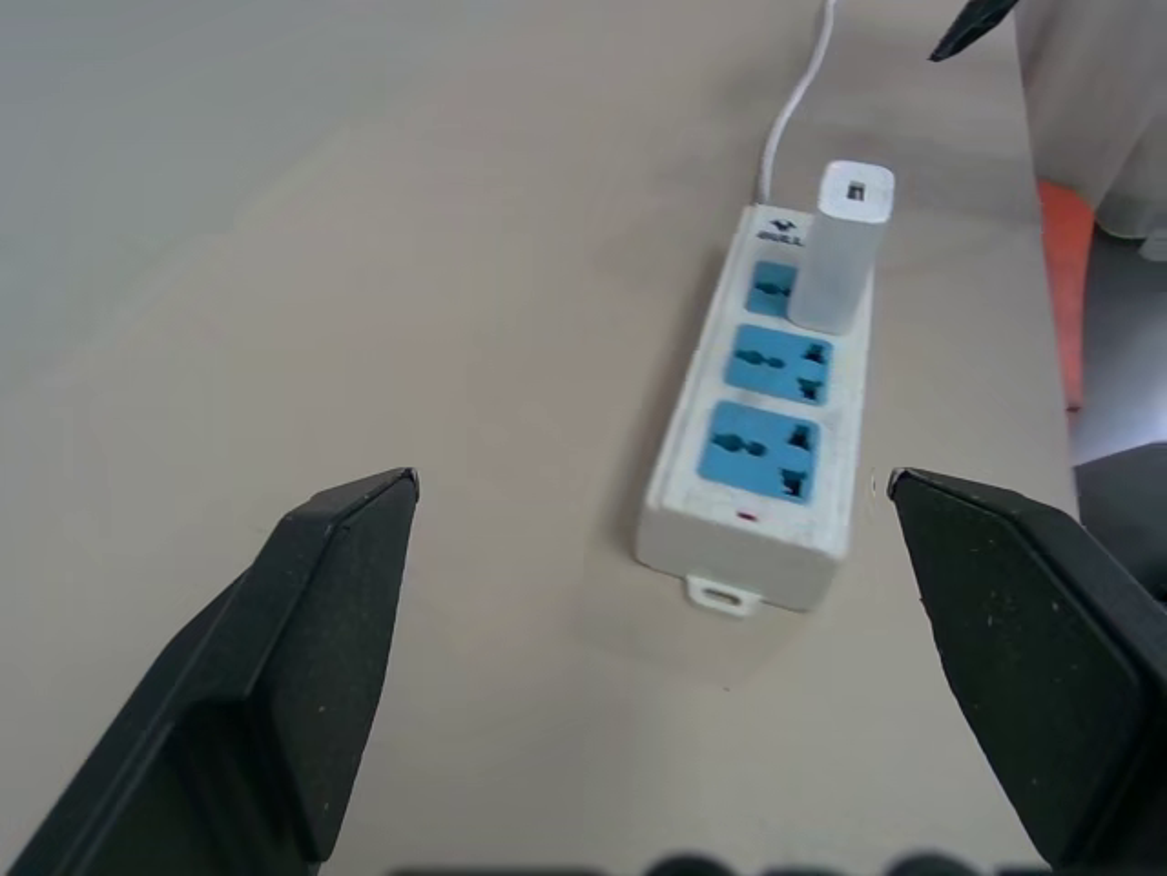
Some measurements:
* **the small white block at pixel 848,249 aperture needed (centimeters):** 2
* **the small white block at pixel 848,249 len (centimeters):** 6
